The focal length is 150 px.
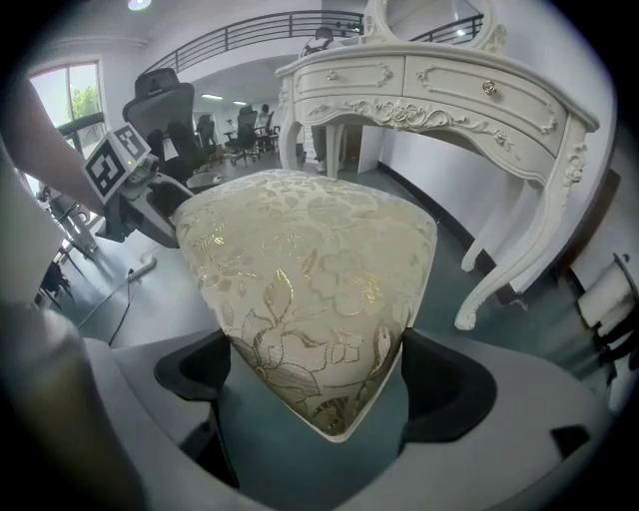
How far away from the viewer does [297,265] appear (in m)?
0.097

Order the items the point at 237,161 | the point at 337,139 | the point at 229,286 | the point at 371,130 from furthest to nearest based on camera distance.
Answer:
the point at 237,161, the point at 371,130, the point at 337,139, the point at 229,286

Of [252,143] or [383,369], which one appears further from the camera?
[252,143]

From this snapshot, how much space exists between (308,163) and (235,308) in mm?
2571

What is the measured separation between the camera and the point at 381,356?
65mm

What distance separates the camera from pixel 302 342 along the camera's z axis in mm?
65

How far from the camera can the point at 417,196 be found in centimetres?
123.2

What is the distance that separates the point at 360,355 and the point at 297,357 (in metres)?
0.030

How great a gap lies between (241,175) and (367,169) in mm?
1764

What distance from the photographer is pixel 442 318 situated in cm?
47.9

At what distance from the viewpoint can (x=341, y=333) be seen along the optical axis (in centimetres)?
6.8

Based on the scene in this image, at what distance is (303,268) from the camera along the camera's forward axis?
9.6 centimetres

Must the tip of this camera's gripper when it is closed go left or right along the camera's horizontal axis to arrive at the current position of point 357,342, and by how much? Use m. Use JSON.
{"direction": "right", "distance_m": 0.026}

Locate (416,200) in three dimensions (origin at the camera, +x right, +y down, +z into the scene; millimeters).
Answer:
(908, -524, 1221)

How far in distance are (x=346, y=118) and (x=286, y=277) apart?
545mm

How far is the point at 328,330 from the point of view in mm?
69

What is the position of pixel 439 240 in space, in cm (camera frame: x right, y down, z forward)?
(77.4, -10.5, 82.0)

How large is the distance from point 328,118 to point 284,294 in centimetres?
55.8

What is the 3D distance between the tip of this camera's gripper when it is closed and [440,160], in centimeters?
148.4

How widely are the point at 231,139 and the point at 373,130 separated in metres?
2.708

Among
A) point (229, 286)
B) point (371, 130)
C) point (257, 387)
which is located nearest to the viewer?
point (229, 286)

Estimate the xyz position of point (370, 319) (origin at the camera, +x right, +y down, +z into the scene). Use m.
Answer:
(0.027, 0.034, 0.074)

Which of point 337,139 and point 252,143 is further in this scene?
point 252,143

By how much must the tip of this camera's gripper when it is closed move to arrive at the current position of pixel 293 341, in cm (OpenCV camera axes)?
(-0.5, -1.3, -4.1)

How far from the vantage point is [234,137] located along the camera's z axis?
2339mm

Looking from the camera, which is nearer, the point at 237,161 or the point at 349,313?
the point at 349,313

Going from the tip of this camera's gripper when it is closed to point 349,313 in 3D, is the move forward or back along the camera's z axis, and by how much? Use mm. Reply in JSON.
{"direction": "back", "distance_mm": 31}
